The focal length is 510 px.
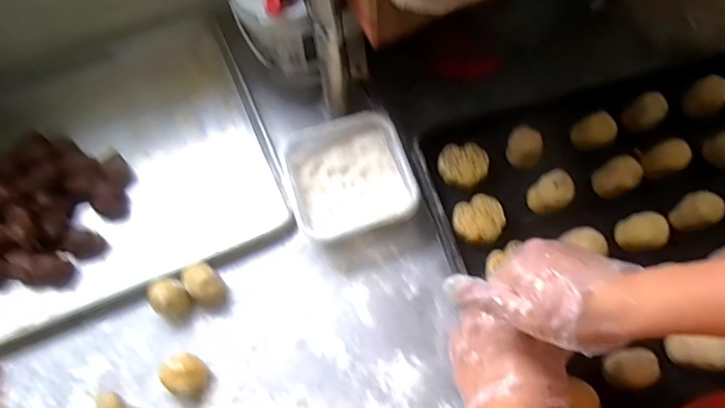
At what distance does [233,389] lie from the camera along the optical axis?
2.033 feet

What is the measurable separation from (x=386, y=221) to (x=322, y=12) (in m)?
0.260

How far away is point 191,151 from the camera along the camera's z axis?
757 millimetres

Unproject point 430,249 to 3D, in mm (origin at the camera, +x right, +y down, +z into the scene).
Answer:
(92, 62, 688)

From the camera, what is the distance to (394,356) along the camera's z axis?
2.052 feet

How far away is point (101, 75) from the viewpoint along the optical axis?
799 mm

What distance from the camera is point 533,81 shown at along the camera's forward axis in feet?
2.902

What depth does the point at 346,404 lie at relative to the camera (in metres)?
0.605

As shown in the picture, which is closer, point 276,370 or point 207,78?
point 276,370

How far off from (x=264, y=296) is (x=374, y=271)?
14.8 centimetres

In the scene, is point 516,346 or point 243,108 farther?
point 243,108

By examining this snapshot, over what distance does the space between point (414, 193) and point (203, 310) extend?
1.018ft

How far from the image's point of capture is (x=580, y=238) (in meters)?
0.570

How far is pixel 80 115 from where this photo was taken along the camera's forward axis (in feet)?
2.528

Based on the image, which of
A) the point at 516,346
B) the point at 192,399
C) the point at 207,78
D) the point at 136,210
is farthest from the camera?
the point at 207,78

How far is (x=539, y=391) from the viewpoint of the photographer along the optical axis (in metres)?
0.434

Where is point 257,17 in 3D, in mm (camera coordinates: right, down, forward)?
(-136, -240, 652)

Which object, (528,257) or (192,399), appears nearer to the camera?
(528,257)

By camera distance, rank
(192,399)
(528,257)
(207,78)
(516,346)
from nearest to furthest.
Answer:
(528,257) < (516,346) < (192,399) < (207,78)

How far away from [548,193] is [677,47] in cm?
37.5

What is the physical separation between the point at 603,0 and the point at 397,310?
617mm

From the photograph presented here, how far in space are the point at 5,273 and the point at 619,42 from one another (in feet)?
3.108

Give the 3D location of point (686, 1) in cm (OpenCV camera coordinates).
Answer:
(47.0, -29.4, 73.5)
